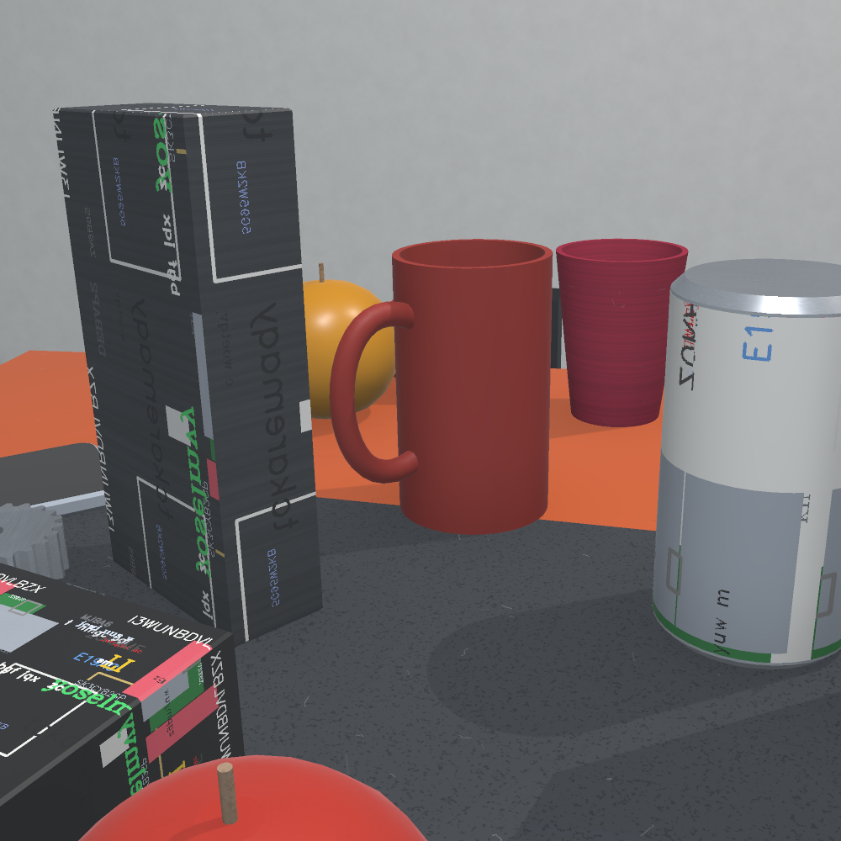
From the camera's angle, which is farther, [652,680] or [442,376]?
[442,376]

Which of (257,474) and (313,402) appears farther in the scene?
(313,402)

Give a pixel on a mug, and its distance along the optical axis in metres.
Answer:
[460, 384], 0.413 metres

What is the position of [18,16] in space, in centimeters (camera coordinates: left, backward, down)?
(140.5, -365.0, -141.4)

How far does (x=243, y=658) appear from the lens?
13.74 inches

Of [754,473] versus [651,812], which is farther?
[754,473]

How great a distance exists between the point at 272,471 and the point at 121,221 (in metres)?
0.095

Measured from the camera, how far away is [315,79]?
11.608 ft

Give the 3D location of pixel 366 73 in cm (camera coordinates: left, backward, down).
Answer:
(18.2, -350.2, -116.4)

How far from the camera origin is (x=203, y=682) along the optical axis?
249mm

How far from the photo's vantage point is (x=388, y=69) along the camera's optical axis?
11.431 ft

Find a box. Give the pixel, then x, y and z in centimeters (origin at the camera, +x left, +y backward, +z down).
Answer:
(198,352), at (6.9, -32.3, -2.1)

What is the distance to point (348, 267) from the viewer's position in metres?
3.738

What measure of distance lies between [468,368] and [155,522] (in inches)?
5.21

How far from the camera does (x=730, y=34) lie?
128.44 inches

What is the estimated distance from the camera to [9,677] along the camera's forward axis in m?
0.239

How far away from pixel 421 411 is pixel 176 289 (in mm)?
132

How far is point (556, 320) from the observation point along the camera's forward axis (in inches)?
121.44

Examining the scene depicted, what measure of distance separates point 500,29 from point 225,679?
3.408m
